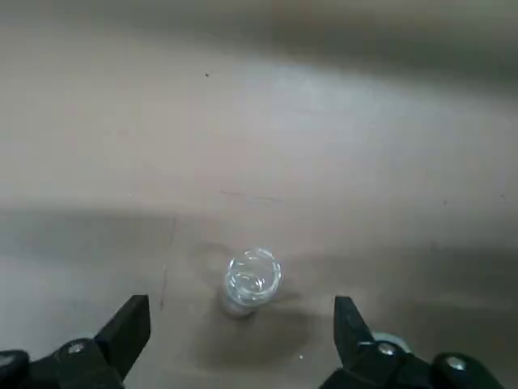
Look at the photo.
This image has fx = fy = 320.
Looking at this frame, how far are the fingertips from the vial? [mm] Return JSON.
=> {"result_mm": 44}
